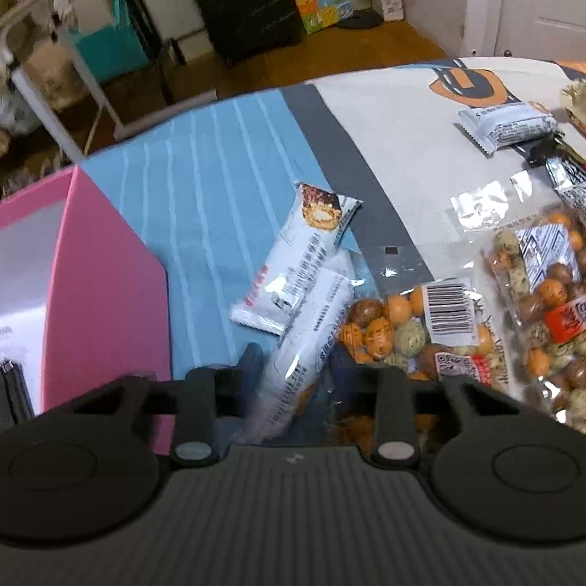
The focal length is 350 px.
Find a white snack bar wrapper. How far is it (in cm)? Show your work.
Pixel: (320, 215)
Edge pixels: (255, 328), (331, 192)
Apparent size = √((331 - 255)² + (328 - 192)²) = 156 px
Actual size ≈ 9.2 cm
Depth = focal length · actual size / apparent size = 350 · 9.2 / 156 = 20.6 cm
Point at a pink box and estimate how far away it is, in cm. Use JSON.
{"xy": [27, 231], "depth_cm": 16.2}
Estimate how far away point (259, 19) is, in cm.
105.3
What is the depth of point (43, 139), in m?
1.213
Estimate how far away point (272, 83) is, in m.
1.065
